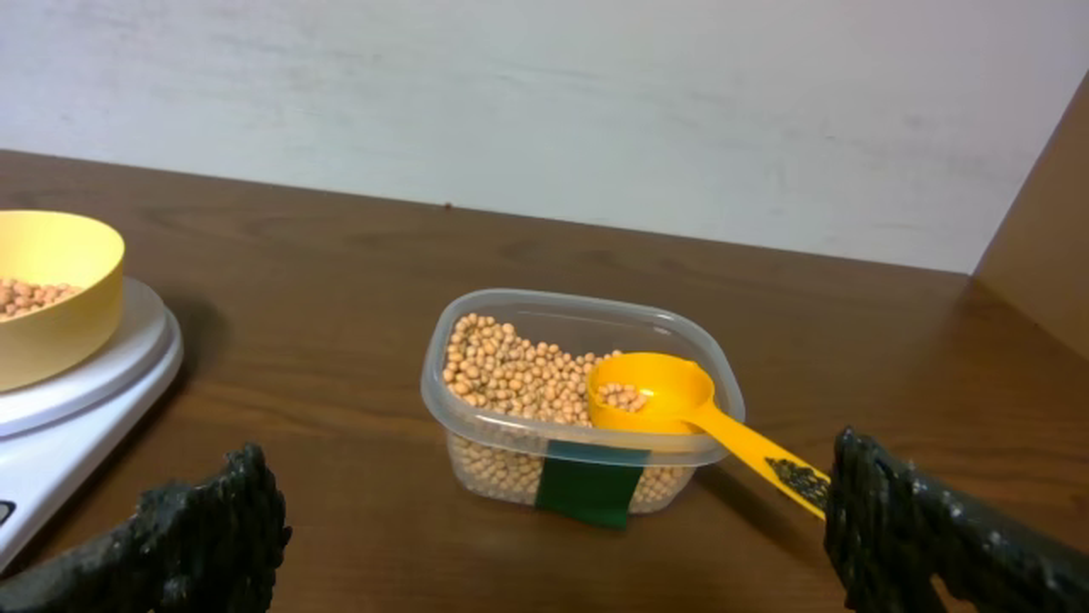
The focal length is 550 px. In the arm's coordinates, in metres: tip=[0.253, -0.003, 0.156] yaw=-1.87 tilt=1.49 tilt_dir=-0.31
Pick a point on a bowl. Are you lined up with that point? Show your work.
Bowl: at (62, 247)
Spot straight below the gripper: below the picture
Gap right in the picture ≈ -0.260 m
Gap up in the picture ≈ 0.215 m
Picture right, in the arm's axes = (cos(yaw), sin(yaw)) = (cos(-1.87), sin(-1.87)) = (-0.295, -0.956)
Picture up, in the arm's axes = (-sin(yaw), cos(yaw)) = (0.956, -0.295)
Move = gap right × picture right + gap up × picture up = -0.260 × (-0.295, -0.956) + 0.215 × (0.956, -0.295) = (0.282, 0.185) m
Goal = tip + move = (0.253, -0.003) + (0.282, 0.185) = (0.535, 0.182) m
Distance to move = √(0.282² + 0.185²) = 0.337 m
Lined up (within 0.02 m)? 0.337 ≥ 0.02, so no
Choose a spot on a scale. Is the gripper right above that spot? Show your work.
Scale: at (70, 416)
Spot straight below the gripper: below the picture
Gap right in the picture ≈ -0.213 m
Gap up in the picture ≈ 0.138 m
Picture right, in the arm's axes = (cos(yaw), sin(yaw)) = (cos(-1.87), sin(-1.87)) = (-0.295, -0.956)
Picture up, in the arm's axes = (-sin(yaw), cos(yaw)) = (0.956, -0.295)
Move = gap right × picture right + gap up × picture up = -0.213 × (-0.295, -0.956) + 0.138 × (0.956, -0.295) = (0.195, 0.163) m
Goal = tip + move = (0.253, -0.003) + (0.195, 0.163) = (0.448, 0.160) m
Distance to move = √(0.195² + 0.163²) = 0.254 m
Lined up (within 0.02 m)? 0.254 ≥ 0.02, so no
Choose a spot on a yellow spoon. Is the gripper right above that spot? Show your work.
Yellow spoon: at (776, 462)
Spot straight below the gripper: below the picture
Gap right in the picture ≈ 0.109 m
Gap up in the picture ≈ 0.102 m
Picture right, in the arm's axes = (cos(yaw), sin(yaw)) = (cos(-1.87), sin(-1.87)) = (-0.295, -0.956)
Picture up, in the arm's axes = (-sin(yaw), cos(yaw)) = (0.956, -0.295)
Move = gap right × picture right + gap up × picture up = 0.109 × (-0.295, -0.956) + 0.102 × (0.956, -0.295) = (0.065, -0.134) m
Goal = tip + move = (0.253, -0.003) + (0.065, -0.134) = (0.318, -0.137) m
Distance to move = √(0.065² + (-0.134)²) = 0.149 m
Lined up (within 0.02 m)? 0.149 ≥ 0.02, so no
